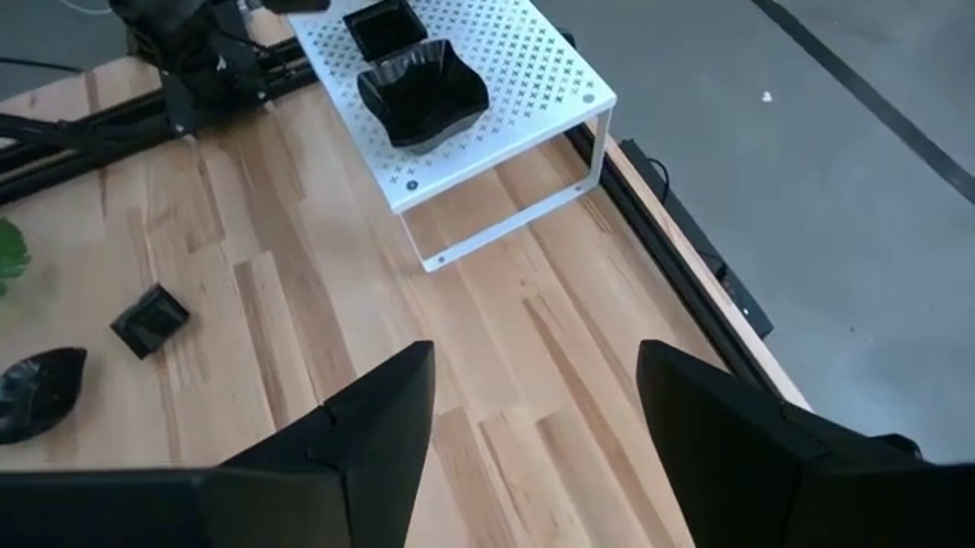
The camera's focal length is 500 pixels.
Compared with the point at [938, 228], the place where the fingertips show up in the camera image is lower.
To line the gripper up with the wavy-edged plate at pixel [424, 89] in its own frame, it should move 7 cm left and 6 cm up.
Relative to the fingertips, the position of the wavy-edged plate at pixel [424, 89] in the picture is higher.
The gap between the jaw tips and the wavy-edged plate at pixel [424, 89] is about 37 cm.
